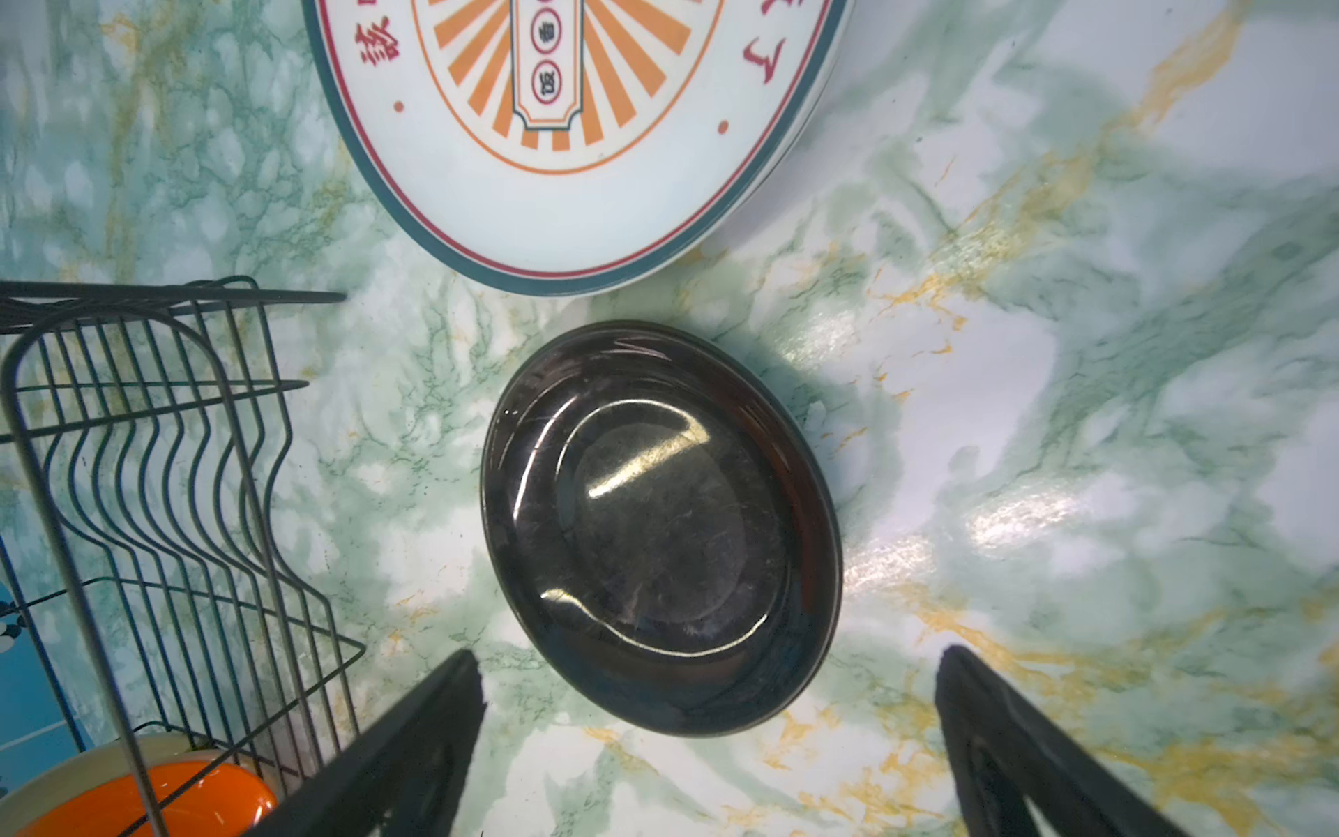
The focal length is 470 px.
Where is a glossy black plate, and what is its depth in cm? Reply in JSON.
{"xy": [662, 521], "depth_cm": 18.9}
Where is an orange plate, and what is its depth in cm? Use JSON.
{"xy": [230, 797], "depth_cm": 31.6}
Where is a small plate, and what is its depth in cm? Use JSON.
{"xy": [560, 134], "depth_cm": 14.6}
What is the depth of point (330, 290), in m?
0.239
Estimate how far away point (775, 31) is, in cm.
11.6
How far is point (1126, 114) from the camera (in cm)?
12.3
